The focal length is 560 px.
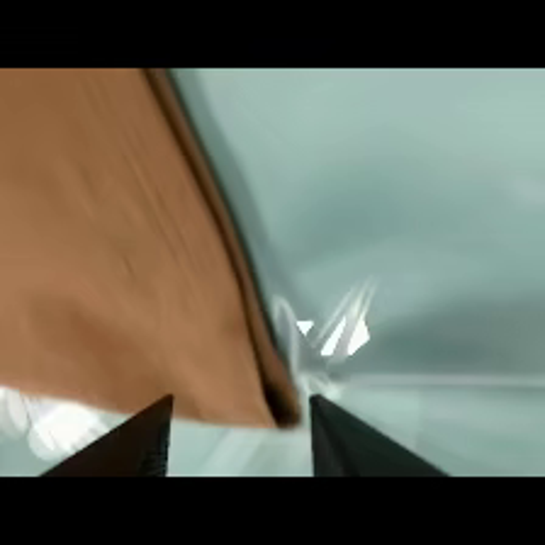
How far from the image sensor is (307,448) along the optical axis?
0.21 metres

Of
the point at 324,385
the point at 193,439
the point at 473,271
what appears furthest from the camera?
the point at 193,439

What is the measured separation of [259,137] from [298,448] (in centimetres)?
12.6

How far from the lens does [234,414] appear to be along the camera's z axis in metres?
0.23

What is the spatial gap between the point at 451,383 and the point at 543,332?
3.1cm

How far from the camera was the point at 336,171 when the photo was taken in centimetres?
13.7

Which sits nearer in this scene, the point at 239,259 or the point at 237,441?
the point at 239,259

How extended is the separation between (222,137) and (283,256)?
38 mm

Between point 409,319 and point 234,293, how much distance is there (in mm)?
58

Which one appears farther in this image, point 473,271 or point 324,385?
point 324,385

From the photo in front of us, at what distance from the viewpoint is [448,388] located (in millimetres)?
158

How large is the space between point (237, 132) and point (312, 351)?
7.3cm

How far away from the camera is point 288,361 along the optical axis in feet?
0.62

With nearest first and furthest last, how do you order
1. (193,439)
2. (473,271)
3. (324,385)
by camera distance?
(473,271) < (324,385) < (193,439)

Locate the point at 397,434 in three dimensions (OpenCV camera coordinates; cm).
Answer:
(5.2, 4.3, 18.1)

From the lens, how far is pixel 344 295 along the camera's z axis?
0.518 feet

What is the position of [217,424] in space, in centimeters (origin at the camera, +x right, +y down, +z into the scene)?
(-0.8, 5.2, 23.8)

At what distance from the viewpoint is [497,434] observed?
0.16 m

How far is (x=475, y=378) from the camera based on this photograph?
151mm

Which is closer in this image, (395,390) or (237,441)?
(395,390)

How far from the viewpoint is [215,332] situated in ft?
0.65

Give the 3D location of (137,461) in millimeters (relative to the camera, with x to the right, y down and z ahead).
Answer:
(-26, 41, 145)
